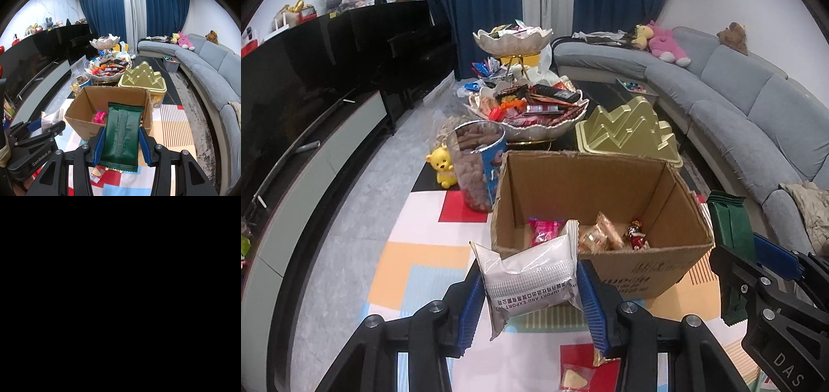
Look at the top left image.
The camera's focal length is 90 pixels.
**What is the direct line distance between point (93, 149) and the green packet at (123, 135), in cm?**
4.5 cm or so.

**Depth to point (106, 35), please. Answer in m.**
About 1.989 m.

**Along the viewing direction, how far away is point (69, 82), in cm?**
It's about 152.1 cm away.

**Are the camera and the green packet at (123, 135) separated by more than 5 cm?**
Yes

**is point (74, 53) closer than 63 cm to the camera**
No

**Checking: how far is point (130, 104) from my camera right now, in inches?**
About 13.5 in.

